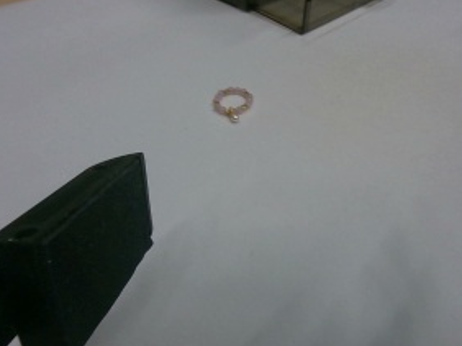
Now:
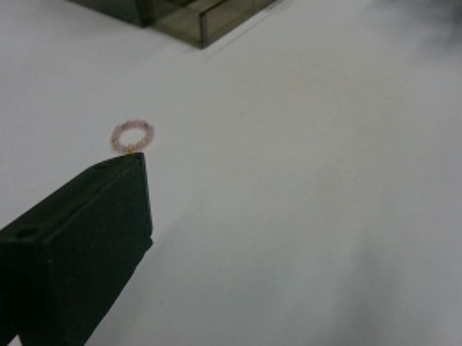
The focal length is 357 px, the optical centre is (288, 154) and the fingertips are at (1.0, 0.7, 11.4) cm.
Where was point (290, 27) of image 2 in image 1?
[389, 24]
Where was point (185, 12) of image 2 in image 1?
[289, 0]
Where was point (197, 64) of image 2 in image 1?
[294, 49]
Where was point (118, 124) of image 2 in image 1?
[220, 89]
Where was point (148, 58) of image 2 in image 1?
[249, 38]
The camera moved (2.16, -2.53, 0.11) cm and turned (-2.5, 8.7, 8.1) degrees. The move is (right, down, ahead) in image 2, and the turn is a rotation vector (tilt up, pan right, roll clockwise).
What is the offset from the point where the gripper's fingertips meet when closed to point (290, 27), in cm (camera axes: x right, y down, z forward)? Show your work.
In image 1: (389, 24)
Lens distortion: small
With the camera's turn undone = (389, 24) rotated by (2.5, -8.7, -8.1) degrees = (314, 1)
Shift in y = 1 - 27 = -26 px
Pixels from centre = 1 - 154 = -153 px
Depth = (focal length * move down - pixels from centre * move ahead) / shift = (357 * (-2.53) - (-153) * 0.11) / (-26) = (-903.21 - (-16.83)) / (-26) = -886.38 / (-26) = 34.1 cm
Right of the camera = (x - centre x) * depth / focal length = (290 - 288) * 34.1 / 357 = 0.2 cm
Down from the camera = (y - centre y) * depth / focal length = (27 - 154) * 34.1 / 357 = -12.1 cm
From the fingertips = (right, down, depth) - fingertips = (0.2, -12.1, 34.1) - (1.0, 0.7, 11.4) = (-0.8, -12.8, 22.7) cm
Between the fingers? no
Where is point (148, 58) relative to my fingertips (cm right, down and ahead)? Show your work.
In image 1: (249, 38)
Lens distortion: small
With the camera's turn undone = (249, 38) rotated by (2.5, -8.7, -8.1) degrees = (174, 27)
Shift in y = 27 - 58 = -31 px
Pixels from centre = 27 - 154 = -127 px
Depth = (focal length * move down - pixels from centre * move ahead) / shift = (357 * (-2.53) - (-127) * 0.11) / (-31) = (-903.21 - (-13.97)) / (-31) = -889.24 / (-31) = 28.7 cm
Right of the camera: about -11.4 cm
Down from the camera: about -7.8 cm
From the fingertips = (right, down, depth) - fingertips = (-11.4, -7.8, 28.7) - (1.0, 0.7, 11.4) = (-12.4, -8.5, 17.3) cm
Between the fingers? no
